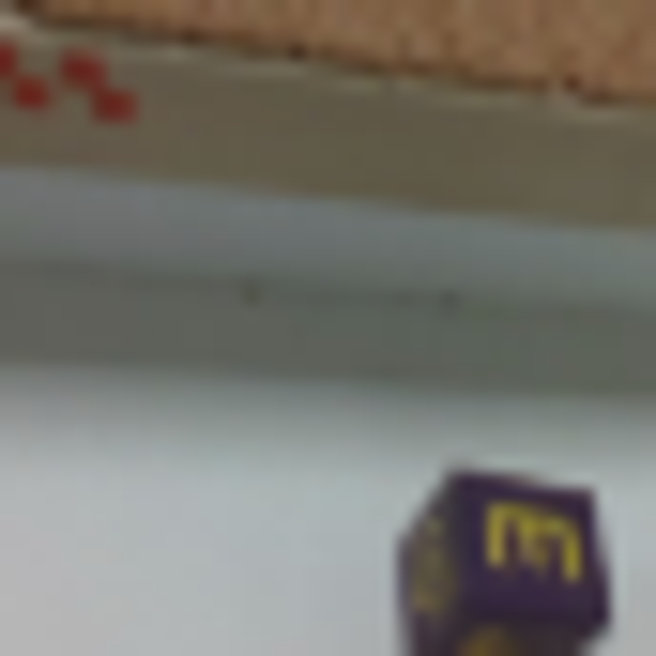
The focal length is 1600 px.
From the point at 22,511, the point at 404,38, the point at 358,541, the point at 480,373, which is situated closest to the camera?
the point at 404,38

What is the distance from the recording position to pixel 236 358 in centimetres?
39.9

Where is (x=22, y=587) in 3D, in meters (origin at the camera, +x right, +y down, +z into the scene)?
(-0.065, 0.055, 0.346)

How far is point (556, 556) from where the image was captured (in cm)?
35.1

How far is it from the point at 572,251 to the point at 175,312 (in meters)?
0.106

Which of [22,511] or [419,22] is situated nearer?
[419,22]

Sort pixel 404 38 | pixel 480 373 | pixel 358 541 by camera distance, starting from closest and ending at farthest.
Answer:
pixel 404 38 → pixel 358 541 → pixel 480 373

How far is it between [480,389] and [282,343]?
0.178 ft

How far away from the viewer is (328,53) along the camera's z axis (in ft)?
1.022

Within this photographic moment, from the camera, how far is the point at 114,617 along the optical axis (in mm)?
349

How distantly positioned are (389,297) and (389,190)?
8.8 centimetres

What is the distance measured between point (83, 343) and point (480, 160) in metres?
0.110

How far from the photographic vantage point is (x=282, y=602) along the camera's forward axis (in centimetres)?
36.4

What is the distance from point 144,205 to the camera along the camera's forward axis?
0.382 metres

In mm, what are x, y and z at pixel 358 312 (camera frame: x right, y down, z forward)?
(8, -4, 421)

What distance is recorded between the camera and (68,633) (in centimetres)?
34.4

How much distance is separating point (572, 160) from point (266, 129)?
68mm

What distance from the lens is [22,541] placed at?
0.352 meters

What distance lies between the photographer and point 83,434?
373mm

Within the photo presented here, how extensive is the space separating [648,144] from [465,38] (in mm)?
48

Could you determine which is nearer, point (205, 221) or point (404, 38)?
point (404, 38)

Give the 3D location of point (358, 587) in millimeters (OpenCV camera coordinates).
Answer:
(7, 60, 373)

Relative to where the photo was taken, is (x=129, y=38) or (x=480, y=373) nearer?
(x=129, y=38)
